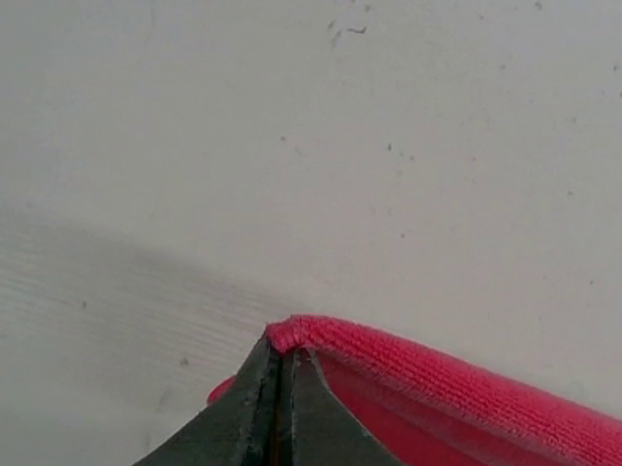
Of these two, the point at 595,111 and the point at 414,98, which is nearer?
the point at 414,98

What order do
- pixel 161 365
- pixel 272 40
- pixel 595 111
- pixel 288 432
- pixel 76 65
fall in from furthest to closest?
pixel 595 111 → pixel 272 40 → pixel 76 65 → pixel 161 365 → pixel 288 432

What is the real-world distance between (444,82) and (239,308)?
0.234m

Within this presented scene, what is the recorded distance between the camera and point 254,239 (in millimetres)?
372

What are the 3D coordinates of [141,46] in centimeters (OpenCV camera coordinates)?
(-10.4, -11.4, 38.0)

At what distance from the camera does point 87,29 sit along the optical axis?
0.371 m

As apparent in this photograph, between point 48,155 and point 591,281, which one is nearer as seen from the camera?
point 48,155

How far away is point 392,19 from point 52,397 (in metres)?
0.341

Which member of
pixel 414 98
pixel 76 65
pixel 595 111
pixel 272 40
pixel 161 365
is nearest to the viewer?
pixel 161 365

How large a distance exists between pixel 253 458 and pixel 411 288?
33.1 cm

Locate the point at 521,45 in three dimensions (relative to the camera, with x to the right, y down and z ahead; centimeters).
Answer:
(17.2, -15.4, 50.1)

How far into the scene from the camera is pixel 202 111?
383 mm

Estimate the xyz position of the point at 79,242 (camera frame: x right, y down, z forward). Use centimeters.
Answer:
(-12.5, 0.5, 33.5)

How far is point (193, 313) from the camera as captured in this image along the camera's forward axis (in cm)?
34.7

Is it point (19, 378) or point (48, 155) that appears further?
point (48, 155)

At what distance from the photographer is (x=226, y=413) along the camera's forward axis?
0.095 m

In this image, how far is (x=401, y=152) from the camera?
429 millimetres

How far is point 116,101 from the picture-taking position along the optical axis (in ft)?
1.196

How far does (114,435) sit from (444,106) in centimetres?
31.2

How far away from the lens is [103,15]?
37.7cm

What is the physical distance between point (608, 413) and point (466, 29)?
30.7 cm

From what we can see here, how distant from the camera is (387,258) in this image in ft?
1.317

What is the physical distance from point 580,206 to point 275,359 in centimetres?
41.6
